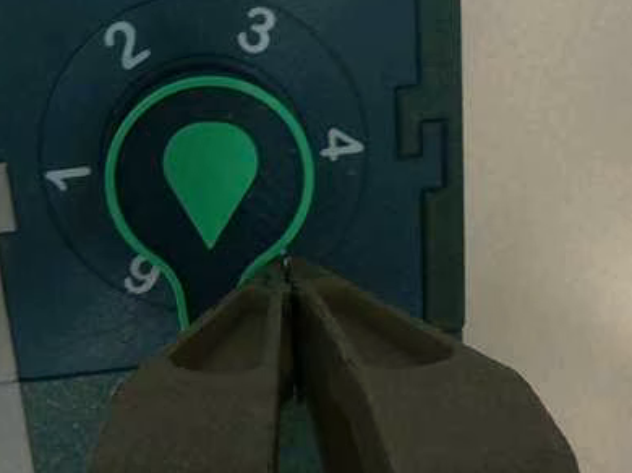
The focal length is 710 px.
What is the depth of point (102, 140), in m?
0.159
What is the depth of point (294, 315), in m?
0.121
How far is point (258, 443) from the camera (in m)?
0.073
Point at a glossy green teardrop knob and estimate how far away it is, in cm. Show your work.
Location: (211, 174)
Endpoints: (126, 239), (294, 115)
Span in the image = sqrt((294 - 126)^2 + (239 - 115)^2) = 209 px
Real span ≈ 4.3 cm
Distance = focal length * real span / span in the image = 710 * 4.3 / 209 = 14.6 cm
